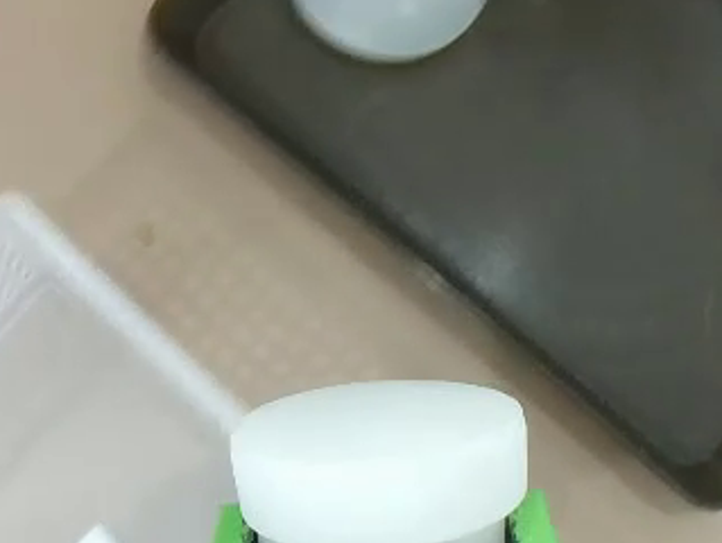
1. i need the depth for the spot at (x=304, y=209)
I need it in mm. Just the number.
399
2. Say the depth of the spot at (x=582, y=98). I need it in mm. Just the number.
428
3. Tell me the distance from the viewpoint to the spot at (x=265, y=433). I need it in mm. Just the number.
127
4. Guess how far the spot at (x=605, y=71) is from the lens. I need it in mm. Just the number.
433
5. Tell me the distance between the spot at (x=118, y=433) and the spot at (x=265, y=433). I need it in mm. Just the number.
263
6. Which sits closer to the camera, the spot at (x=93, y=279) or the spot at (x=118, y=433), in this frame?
spot at (x=93, y=279)
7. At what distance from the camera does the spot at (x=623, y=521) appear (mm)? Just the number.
388
